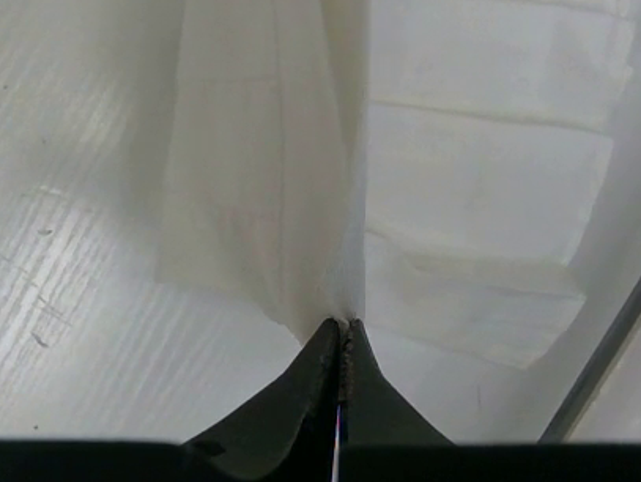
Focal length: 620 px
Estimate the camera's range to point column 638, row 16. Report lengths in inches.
~12.4 inches
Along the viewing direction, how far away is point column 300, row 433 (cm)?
~8.1 centimetres
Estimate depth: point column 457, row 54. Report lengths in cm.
~29.5 centimetres
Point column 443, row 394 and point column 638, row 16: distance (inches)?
~8.9 inches
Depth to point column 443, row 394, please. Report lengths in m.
~0.334 metres
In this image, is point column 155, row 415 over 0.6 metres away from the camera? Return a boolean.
false
